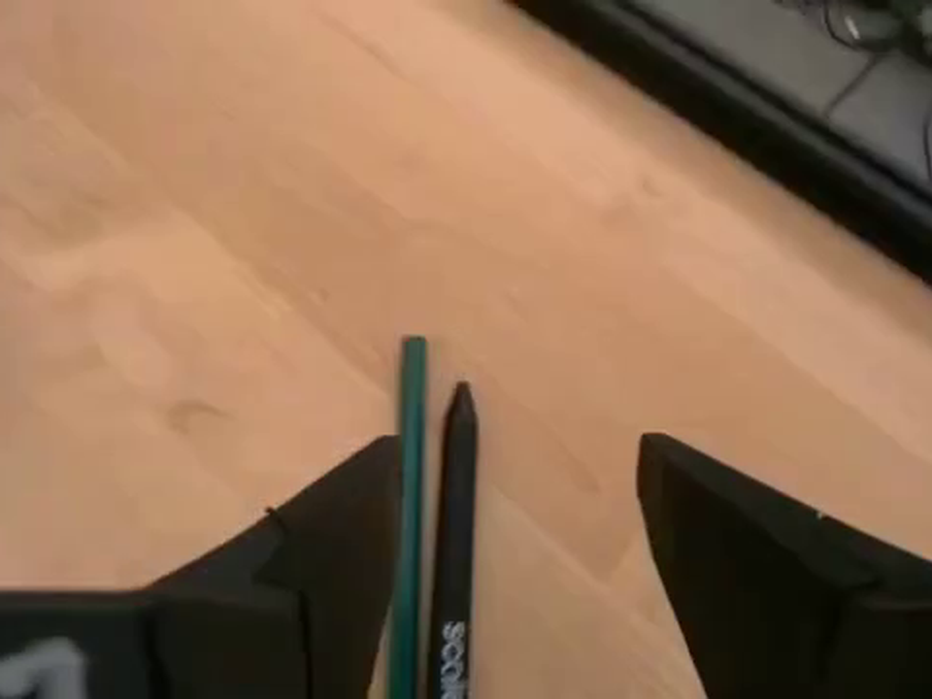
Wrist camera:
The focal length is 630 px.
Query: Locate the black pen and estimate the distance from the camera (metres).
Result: (453, 544), 0.16 m
